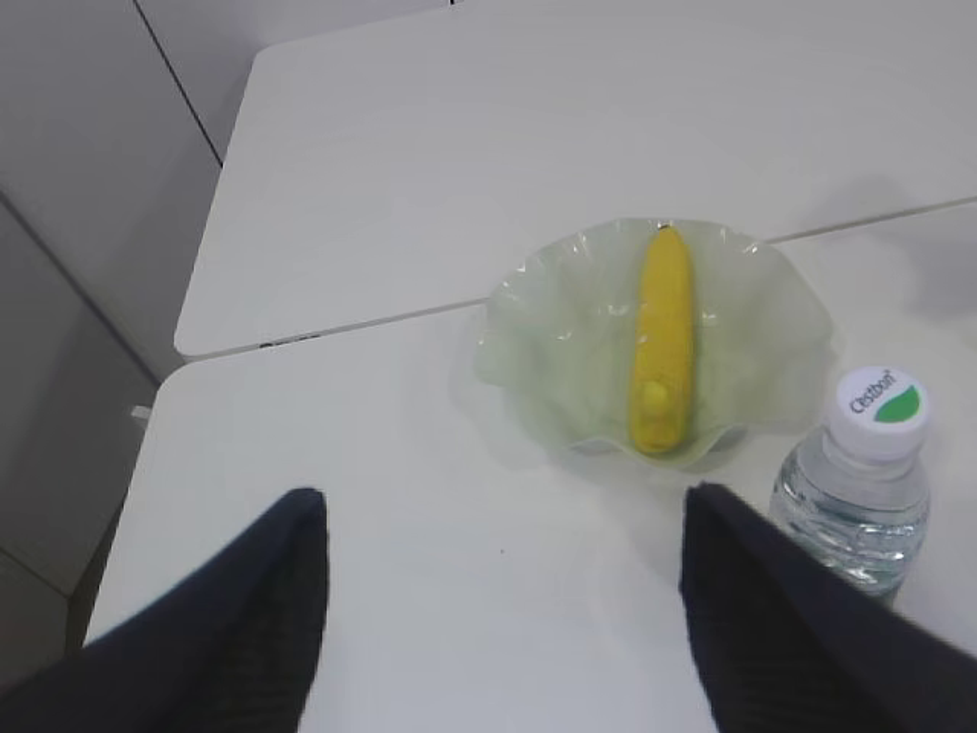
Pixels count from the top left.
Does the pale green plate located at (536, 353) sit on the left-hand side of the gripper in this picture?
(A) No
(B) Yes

A

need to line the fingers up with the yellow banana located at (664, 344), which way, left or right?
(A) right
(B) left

A

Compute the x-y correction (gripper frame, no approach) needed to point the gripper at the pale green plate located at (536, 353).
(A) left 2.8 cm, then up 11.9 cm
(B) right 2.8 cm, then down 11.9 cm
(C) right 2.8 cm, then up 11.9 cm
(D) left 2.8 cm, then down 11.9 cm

B

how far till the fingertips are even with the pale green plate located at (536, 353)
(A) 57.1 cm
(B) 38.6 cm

B

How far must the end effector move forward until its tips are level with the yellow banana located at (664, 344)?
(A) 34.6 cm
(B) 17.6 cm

A

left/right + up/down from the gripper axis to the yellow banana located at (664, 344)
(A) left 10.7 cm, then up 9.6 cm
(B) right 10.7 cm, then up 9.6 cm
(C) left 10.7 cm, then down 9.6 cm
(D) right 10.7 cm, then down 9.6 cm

D

